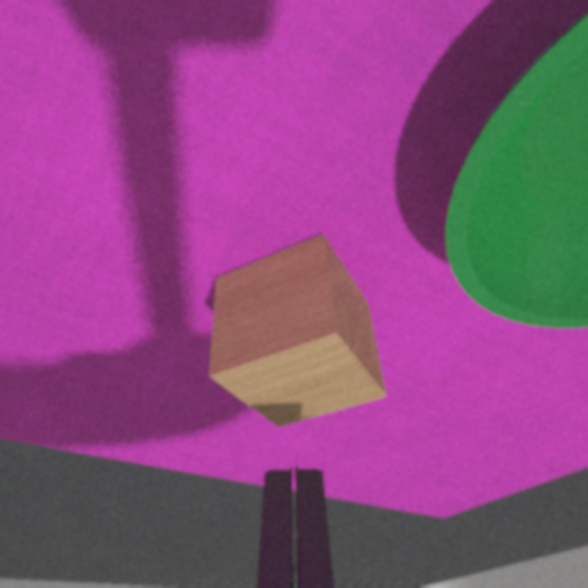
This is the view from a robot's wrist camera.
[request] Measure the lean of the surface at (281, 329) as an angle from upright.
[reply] 0°
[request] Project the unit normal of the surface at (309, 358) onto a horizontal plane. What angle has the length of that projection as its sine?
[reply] 0°
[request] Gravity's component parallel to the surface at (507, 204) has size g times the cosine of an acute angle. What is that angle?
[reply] 45°
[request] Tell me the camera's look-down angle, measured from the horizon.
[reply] 40°
